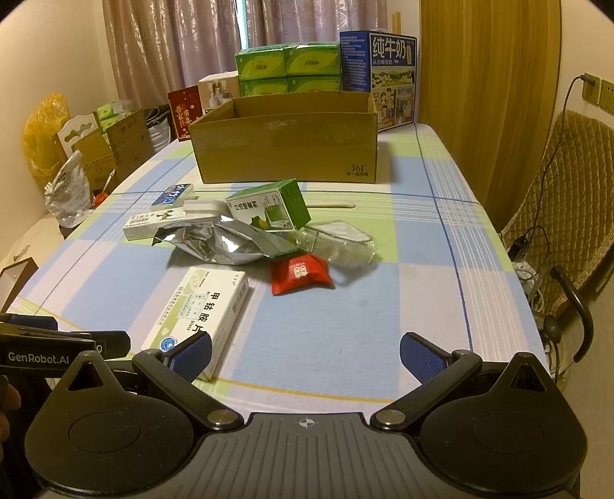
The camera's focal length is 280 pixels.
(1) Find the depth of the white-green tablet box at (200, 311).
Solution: 271 millimeters
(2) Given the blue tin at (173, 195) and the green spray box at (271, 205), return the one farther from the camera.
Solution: the blue tin
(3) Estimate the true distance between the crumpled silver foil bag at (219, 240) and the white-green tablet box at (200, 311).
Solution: 88 millimeters
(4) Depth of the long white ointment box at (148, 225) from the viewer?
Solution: 383 millimeters
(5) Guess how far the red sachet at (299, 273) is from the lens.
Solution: 301 millimeters
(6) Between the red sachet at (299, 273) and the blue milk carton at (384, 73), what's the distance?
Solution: 565 millimeters
